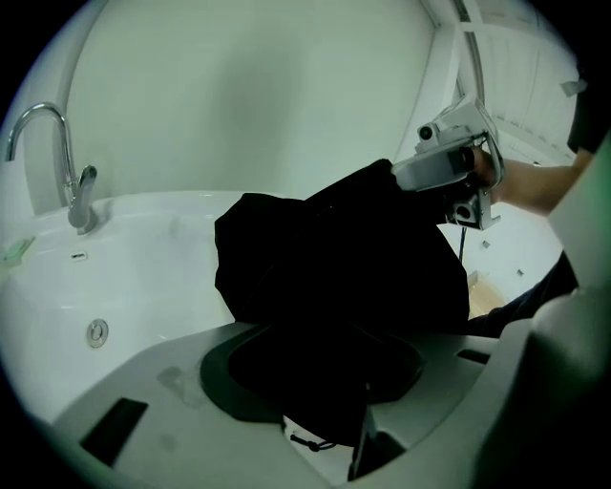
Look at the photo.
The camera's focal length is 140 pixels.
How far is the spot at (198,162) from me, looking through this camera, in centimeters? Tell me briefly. Around 33.4 centimeters.
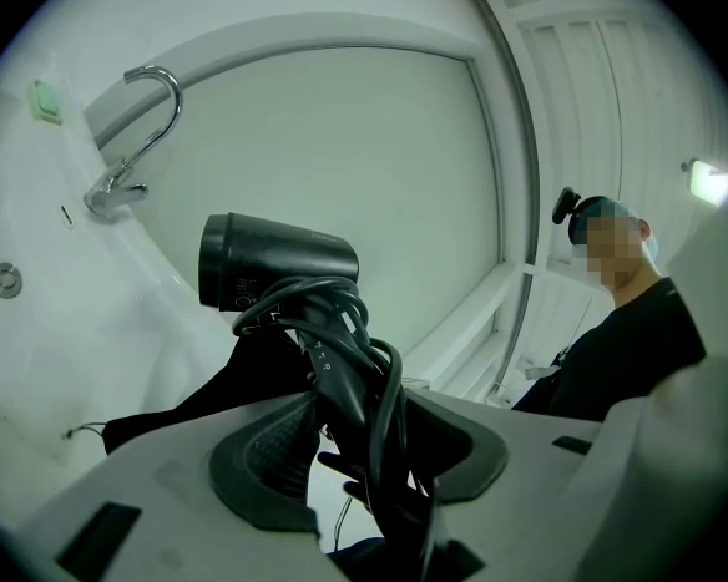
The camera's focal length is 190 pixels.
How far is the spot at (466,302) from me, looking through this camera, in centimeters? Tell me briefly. Around 132.2 centimeters.
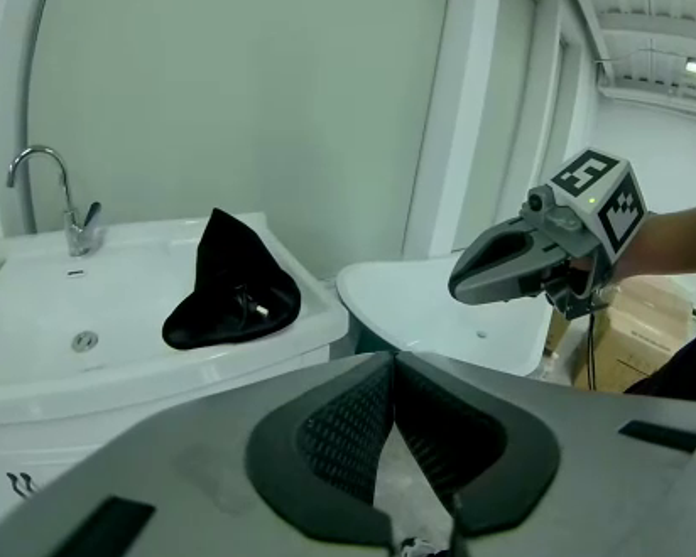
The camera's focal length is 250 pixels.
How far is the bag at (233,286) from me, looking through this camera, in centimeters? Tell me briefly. Around 38.6 centimeters.
